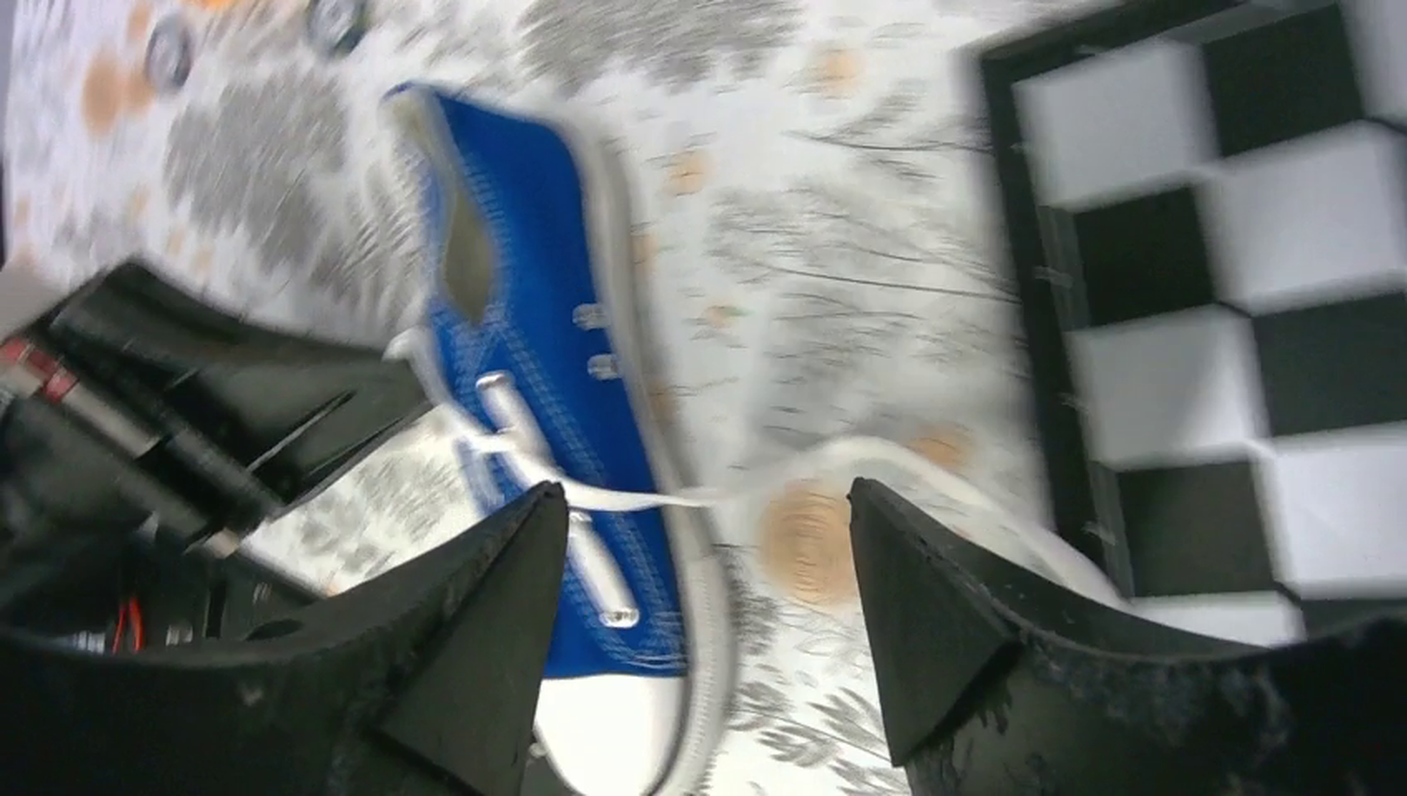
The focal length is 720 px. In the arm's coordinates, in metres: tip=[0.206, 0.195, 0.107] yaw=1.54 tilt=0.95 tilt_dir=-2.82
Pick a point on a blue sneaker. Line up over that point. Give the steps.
Blue sneaker: at (535, 324)
Going straight down, the gripper lands at: (845, 457)
Offset right in the image ≈ -0.085 m
Offset up in the image ≈ 0.044 m
Image right, in the arm's axes = (cos(yaw), sin(yaw)) = (cos(1.54), sin(1.54)) = (0.031, 1.000)
Image up, in the arm's axes = (-sin(yaw), cos(yaw)) = (-1.000, 0.031)
Move = offset right × image right + offset up × image up = -0.085 × (0.031, 1.000) + 0.044 × (-1.000, 0.031) = (-0.047, -0.084) m
Target = tip + move = (0.206, 0.195) + (-0.047, -0.084) = (0.159, 0.111) m
Length of the move = √((-0.047)² + (-0.084)²) = 0.096 m
Lined up to begin with (within 0.02 m)? 0.096 ≥ 0.02, so no
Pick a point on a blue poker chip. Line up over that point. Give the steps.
Blue poker chip: at (339, 33)
Going straight down, the gripper lands at: (845, 457)
Offset right in the image ≈ -0.245 m
Offset up in the image ≈ 0.198 m
Image right, in the arm's axes = (cos(yaw), sin(yaw)) = (cos(1.54), sin(1.54)) = (0.031, 1.000)
Image up, in the arm's axes = (-sin(yaw), cos(yaw)) = (-1.000, 0.031)
Move = offset right × image right + offset up × image up = -0.245 × (0.031, 1.000) + 0.198 × (-1.000, 0.031) = (-0.206, -0.239) m
Target = tip + move = (0.206, 0.195) + (-0.206, -0.239) = (0.000, -0.044) m
Length of the move = √((-0.206)² + (-0.239)²) = 0.316 m
Lined up to begin with (within 0.02 m)? 0.316 ≥ 0.02, so no
